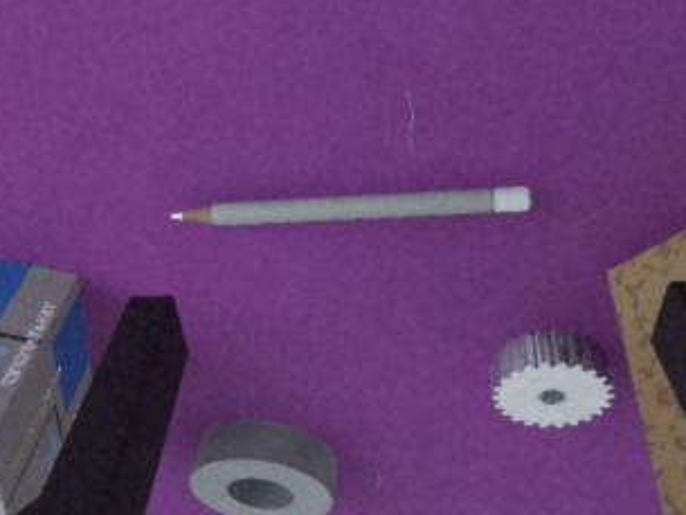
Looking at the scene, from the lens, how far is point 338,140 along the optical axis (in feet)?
0.616

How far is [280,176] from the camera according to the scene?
0.657ft

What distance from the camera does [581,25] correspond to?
15.4cm

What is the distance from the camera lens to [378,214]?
197 mm

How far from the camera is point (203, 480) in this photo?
1.034ft

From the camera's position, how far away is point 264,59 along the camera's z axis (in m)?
0.171

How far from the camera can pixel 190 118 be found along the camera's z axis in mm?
188

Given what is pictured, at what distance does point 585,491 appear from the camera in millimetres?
325
